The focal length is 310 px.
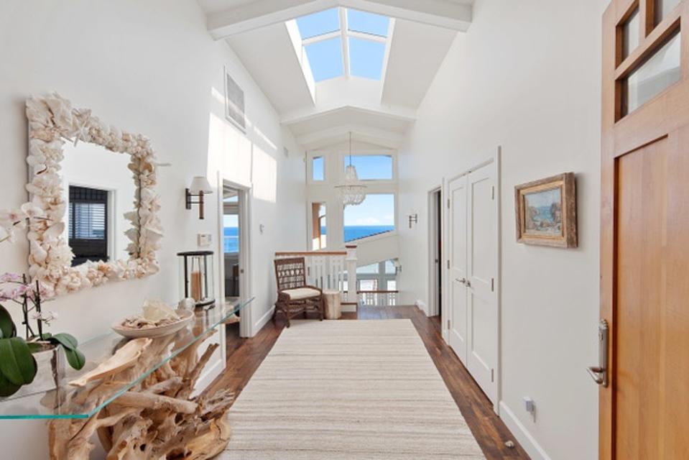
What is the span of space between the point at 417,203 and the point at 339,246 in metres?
3.12

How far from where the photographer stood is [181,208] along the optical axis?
2.60m

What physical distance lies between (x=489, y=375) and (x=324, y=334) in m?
2.27

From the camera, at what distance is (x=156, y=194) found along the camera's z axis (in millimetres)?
2182

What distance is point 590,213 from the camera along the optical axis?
1.50m

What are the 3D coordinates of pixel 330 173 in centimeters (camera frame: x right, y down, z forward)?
(-40, -156, 845)

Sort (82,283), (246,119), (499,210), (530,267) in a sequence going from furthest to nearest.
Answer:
1. (246,119)
2. (499,210)
3. (530,267)
4. (82,283)

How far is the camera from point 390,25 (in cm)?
387

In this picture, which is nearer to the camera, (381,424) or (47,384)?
(47,384)

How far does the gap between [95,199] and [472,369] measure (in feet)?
11.1

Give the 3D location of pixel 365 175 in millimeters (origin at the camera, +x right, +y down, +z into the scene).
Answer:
(580, -1531, 8516)

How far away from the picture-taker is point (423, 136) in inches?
208

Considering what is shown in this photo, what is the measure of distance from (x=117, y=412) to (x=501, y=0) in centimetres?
369

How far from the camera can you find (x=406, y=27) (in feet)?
12.0

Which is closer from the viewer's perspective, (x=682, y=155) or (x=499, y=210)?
(x=682, y=155)

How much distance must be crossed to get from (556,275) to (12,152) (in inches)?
108

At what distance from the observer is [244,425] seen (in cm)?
232

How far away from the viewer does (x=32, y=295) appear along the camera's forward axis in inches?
46.0

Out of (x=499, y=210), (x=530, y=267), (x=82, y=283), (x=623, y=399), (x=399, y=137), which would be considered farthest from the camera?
(x=399, y=137)

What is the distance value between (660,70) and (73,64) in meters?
2.51

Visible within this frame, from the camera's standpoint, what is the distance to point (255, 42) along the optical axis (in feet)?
12.1

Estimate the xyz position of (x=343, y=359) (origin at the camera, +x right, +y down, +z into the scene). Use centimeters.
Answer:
(-1, 147, 347)

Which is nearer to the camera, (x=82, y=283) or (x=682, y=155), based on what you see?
(x=682, y=155)
